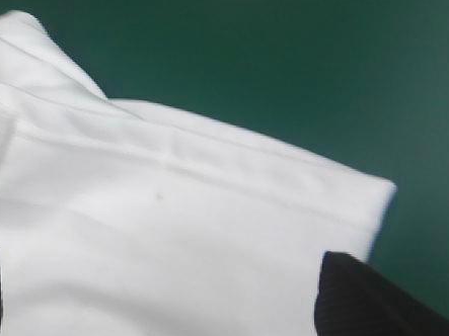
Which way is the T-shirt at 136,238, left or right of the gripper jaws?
left
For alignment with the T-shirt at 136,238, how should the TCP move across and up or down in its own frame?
left: 0.4 inches; down: 2.5 inches
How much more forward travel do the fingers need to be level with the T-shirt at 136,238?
5.1 inches
